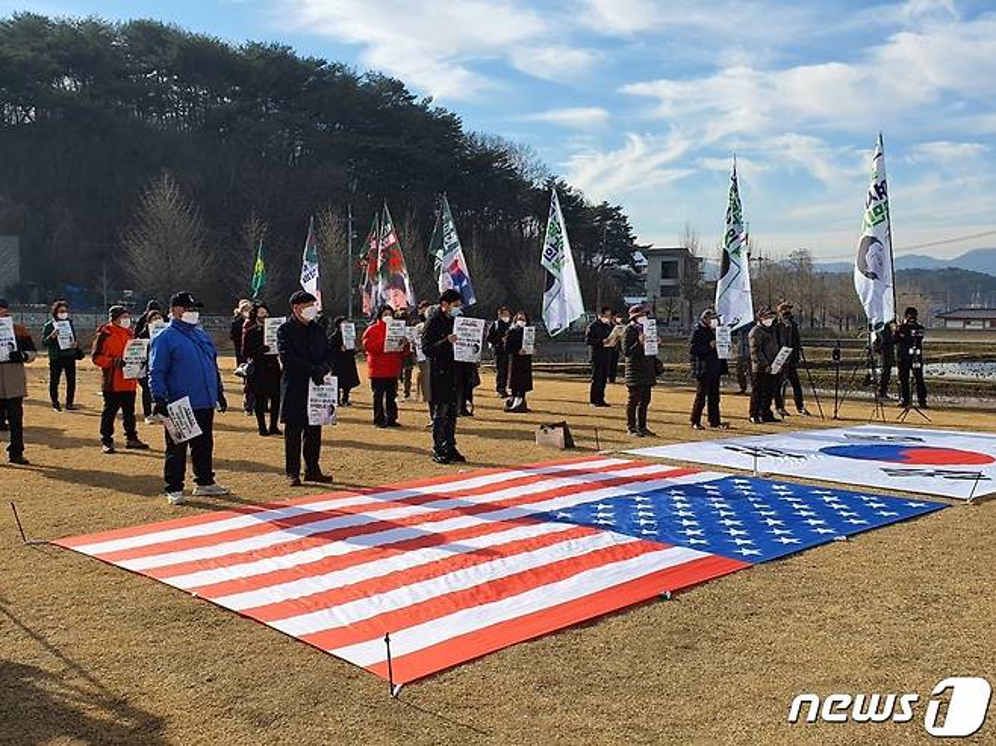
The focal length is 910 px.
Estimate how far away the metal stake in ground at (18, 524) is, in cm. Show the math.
Edge pixels: (11, 501), (25, 544)
Real size: about 37.6 cm
Apparent size = sqrt((25 - 11)^2 + (544 - 501)^2) = 45 px
Depth = focal length * real size / apparent size = 910 * 37.6 / 45 = 760.4 cm
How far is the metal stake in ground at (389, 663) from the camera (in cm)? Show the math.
Edge pixels: (387, 632), (396, 698)
Real size: about 32.4 cm
Apparent size = sqrt((396 - 387)^2 + (698 - 632)^2) = 67 px
Depth = focal length * real size / apparent size = 910 * 32.4 / 67 = 440.1 cm
